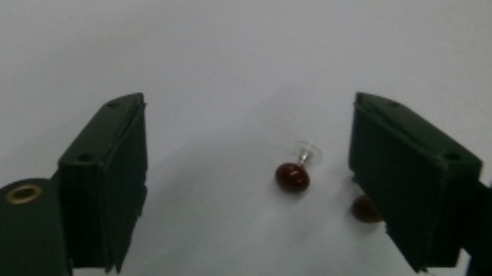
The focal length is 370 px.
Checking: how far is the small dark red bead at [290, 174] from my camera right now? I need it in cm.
12.9 cm
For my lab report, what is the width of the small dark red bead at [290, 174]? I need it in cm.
1.1 cm
